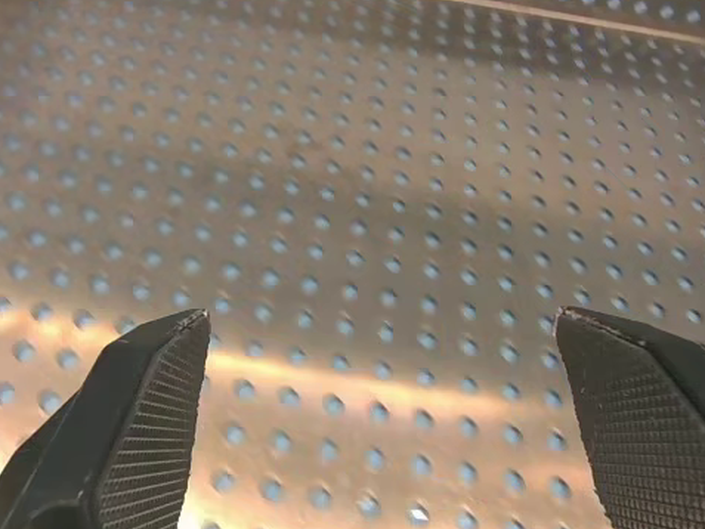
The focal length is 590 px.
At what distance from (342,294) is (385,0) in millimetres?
205

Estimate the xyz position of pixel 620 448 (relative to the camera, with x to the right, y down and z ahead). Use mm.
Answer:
(37, 26, 84)

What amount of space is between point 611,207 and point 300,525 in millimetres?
201

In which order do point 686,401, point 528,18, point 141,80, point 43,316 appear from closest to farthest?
point 686,401 < point 43,316 < point 141,80 < point 528,18

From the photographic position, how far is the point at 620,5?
0.363m

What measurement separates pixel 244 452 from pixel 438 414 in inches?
2.75

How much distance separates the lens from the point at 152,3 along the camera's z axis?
31.3 cm

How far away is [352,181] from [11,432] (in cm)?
16.7

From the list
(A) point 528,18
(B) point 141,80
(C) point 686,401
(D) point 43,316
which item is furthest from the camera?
(A) point 528,18

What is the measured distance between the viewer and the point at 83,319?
0.210m

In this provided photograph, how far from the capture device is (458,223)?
10.36 inches

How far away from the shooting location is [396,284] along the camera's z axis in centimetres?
24.1

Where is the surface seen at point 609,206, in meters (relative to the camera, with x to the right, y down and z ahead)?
(0.120, -0.027, 0.283)

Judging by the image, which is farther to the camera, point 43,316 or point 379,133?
point 379,133

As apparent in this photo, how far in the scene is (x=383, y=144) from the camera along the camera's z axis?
0.927ft

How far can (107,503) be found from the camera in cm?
5.9

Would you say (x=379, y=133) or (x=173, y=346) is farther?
(x=379, y=133)

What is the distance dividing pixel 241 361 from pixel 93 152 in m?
0.119

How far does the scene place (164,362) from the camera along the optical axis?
0.251ft

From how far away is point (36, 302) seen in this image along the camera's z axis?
0.691 feet

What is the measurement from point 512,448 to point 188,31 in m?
0.255

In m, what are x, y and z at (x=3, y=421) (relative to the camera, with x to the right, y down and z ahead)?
(-0.115, 0.052, 0.187)
